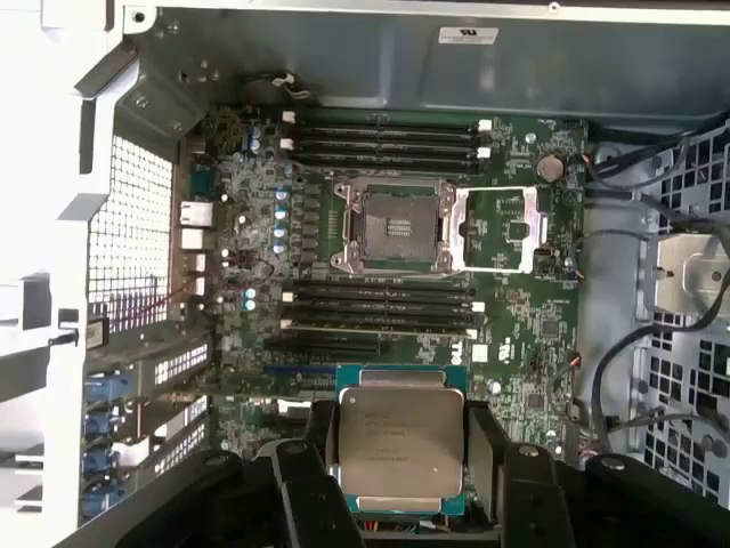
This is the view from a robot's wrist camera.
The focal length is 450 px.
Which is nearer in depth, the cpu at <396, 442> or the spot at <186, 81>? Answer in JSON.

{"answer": "cpu at <396, 442>"}

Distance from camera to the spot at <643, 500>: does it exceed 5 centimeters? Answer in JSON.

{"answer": true}

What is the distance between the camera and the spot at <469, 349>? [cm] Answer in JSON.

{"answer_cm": 35.6}

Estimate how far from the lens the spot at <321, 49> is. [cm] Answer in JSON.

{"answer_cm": 26.2}

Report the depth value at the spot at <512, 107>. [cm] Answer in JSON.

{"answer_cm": 34.1}

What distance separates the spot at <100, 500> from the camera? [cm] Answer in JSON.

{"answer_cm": 23.2}

